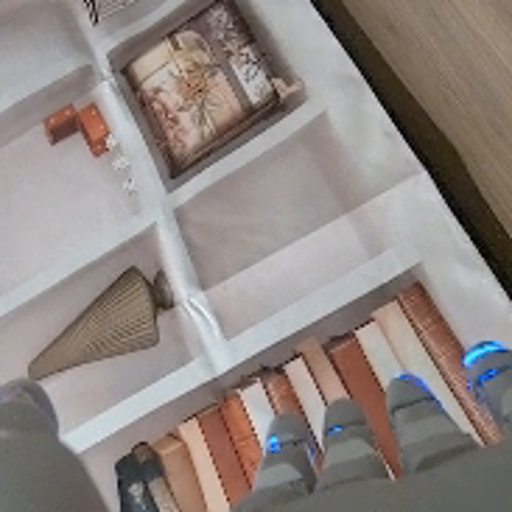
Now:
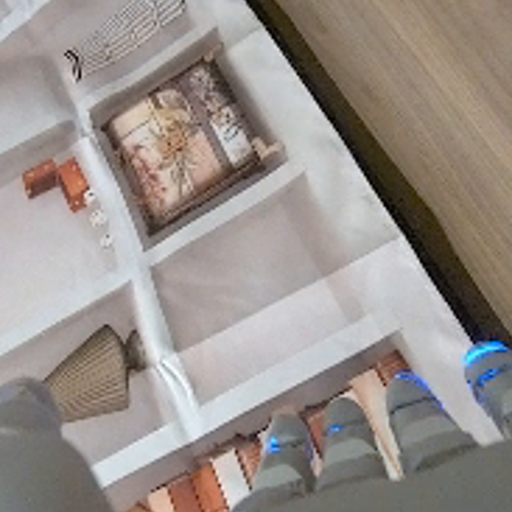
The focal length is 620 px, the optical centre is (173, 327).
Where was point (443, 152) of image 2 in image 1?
[465, 84]
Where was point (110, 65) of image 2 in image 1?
[126, 8]
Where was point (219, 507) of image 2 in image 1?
[246, 436]
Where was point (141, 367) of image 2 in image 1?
[168, 306]
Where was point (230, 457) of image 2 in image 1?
[258, 388]
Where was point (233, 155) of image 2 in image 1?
[253, 95]
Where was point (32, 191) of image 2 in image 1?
[53, 137]
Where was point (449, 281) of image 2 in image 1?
[468, 213]
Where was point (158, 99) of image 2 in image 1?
[176, 40]
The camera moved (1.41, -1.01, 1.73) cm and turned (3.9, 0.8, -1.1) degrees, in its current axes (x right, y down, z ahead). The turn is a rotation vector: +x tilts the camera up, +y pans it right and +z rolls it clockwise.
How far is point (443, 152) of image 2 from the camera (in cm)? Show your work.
Match in image 1: (465, 84)
Lens distortion: small, but non-square pixels can throw off triangulation
Estimated depth ≈ 38.4 cm
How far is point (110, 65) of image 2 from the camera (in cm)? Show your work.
Match in image 1: (126, 8)
Lens distortion: small, but non-square pixels can throw off triangulation
Estimated depth ≈ 63.3 cm
